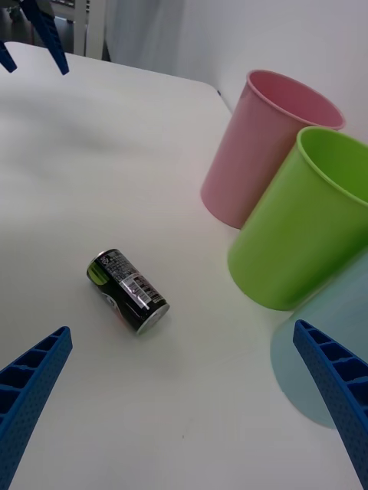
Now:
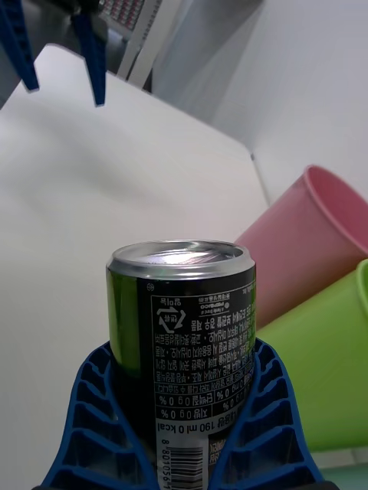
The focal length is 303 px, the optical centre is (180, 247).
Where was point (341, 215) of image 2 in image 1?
[296, 108]
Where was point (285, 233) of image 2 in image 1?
[246, 132]
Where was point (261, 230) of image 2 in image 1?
[228, 139]
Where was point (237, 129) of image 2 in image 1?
[199, 71]
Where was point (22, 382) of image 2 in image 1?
[77, 291]
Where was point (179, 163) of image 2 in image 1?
[152, 114]
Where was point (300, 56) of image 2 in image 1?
out of view
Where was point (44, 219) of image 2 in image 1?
[54, 183]
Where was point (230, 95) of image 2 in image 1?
[184, 41]
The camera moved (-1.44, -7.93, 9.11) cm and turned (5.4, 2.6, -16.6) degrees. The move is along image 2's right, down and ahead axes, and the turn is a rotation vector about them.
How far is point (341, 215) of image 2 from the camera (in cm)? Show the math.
Same point in image 1: (296, 108)
Lens distortion: small
Corrected for the turn = (296, 108) rotated by (-5.4, -2.6, 16.6) degrees = (306, 177)
Parallax in y = 177 - 215 = -38 px
Pixels from centre = 177 - 247 = -70 px
Depth = (focal length * move down - pixels from centre * move ahead) / parallax = (303 * (-7.93) - (-70) * 9.11) / (-38) = (-2402.79 - (-637.7)) / (-38) = -1765.09 / (-38) = 46.4 cm
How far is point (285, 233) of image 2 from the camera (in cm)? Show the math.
Same point in image 1: (246, 132)
Lens distortion: small
Corrected for the turn = (246, 132) rotated by (-5.4, -2.6, 16.6) degrees = (255, 185)
Parallax in y = 185 - 233 = -48 px
Pixels from centre = 185 - 247 = -62 px
Depth = (focal length * move down - pixels from centre * move ahead) / parallax = (303 * (-7.93) - (-62) * 9.11) / (-48) = (-2402.79 - (-564.82)) / (-48) = -1837.97 / (-48) = 38.3 cm
